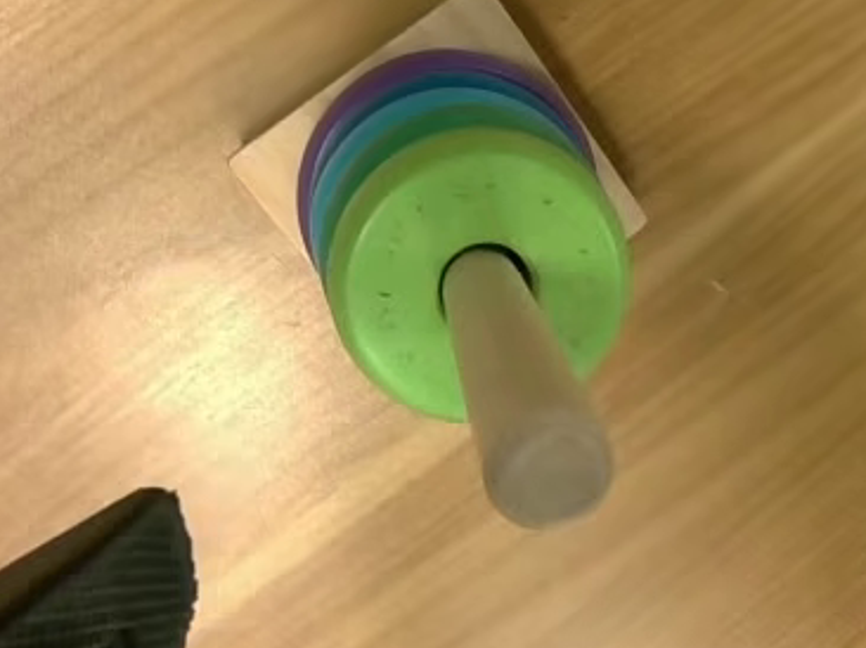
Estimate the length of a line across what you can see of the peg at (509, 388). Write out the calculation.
Physical size ≈ 1.3 cm
Opposite edges: (465, 400), (573, 373)
Size in the image = √((573 − 465)² + (400 − 373)²) = 111 px
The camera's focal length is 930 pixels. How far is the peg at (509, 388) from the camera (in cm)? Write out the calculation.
Distance from the camera = focal length × physical size / size in the image = 930 × 1.3 / 111 = 10.9 cm
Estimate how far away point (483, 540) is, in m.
0.302
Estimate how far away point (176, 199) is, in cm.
26.0
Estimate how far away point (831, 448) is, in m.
0.321
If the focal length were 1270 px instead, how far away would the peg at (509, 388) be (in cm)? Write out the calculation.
Distance from the camera = focal length × physical size / size in the image = 1270 × 1.3 / 111 = 14.9 cm
